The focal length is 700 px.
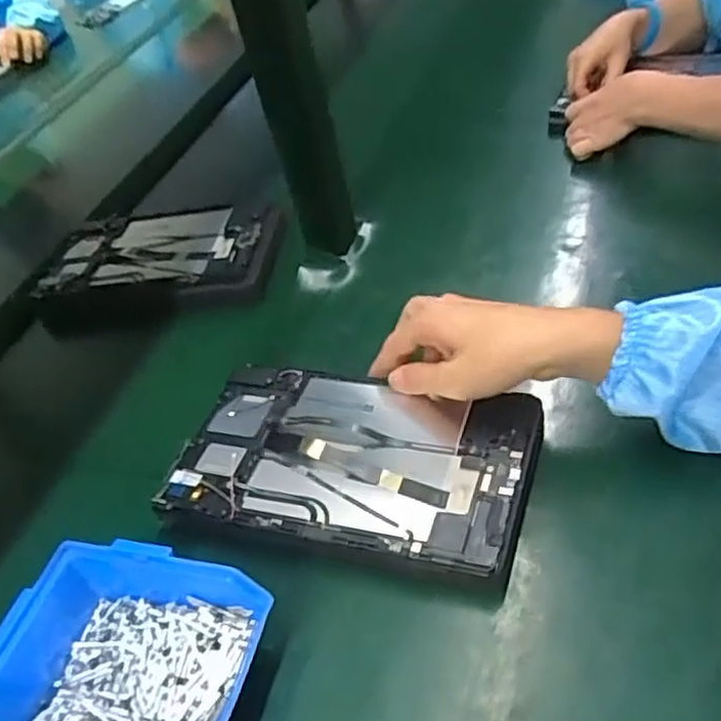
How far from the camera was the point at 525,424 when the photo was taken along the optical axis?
0.475 meters

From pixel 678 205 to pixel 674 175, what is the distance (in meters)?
0.037

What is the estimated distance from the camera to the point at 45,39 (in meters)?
1.470

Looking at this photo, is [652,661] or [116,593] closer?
[652,661]

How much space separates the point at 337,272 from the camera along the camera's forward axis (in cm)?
69.3

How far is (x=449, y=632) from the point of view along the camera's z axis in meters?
0.394

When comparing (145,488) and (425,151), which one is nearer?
(145,488)

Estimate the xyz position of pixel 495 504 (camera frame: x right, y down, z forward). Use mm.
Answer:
(84, 91, 428)

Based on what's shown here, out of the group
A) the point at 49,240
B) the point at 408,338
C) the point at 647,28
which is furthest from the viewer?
the point at 49,240

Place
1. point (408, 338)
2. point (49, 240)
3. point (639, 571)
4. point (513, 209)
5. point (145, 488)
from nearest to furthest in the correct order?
point (639, 571) → point (408, 338) → point (145, 488) → point (513, 209) → point (49, 240)

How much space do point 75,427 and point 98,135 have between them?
3.024ft

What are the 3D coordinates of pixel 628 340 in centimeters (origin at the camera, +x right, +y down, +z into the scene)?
(16.0, -1.0, 42.4)

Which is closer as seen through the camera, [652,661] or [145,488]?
[652,661]

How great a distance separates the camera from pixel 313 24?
158.3cm

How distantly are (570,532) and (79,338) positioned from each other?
21.82 inches

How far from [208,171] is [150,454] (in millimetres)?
886

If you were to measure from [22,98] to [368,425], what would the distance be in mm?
1264

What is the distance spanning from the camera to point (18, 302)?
0.747 meters

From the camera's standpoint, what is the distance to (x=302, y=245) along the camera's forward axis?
28.04 inches

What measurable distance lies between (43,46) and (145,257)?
0.938 metres

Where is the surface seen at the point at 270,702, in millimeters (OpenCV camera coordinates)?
(-53, 201, 384)

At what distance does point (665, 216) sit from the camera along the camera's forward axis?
2.323 feet

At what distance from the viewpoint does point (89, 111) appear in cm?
147.3
